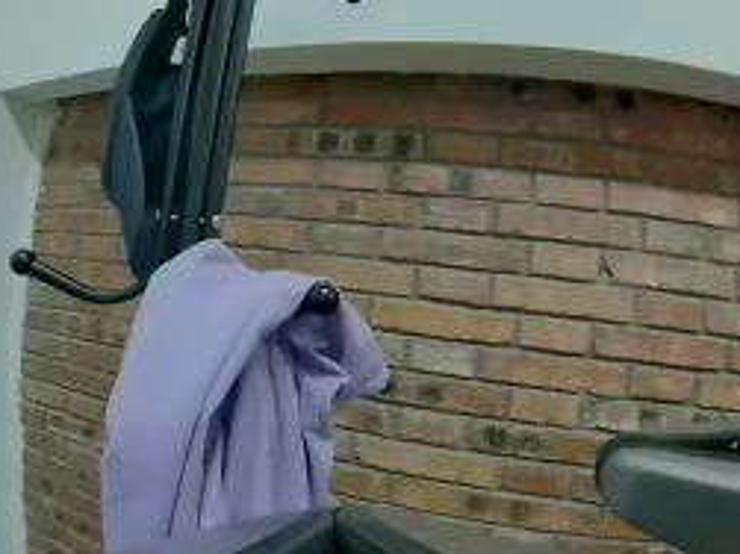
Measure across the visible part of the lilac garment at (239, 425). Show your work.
Real size ≈ 15.9 cm
Edges: (118, 379), (330, 461)
Apparent size = √((330 − 118)² + (461 − 379)²) = 227 px
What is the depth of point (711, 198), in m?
0.57
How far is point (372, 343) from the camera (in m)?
0.33
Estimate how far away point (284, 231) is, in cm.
78.5
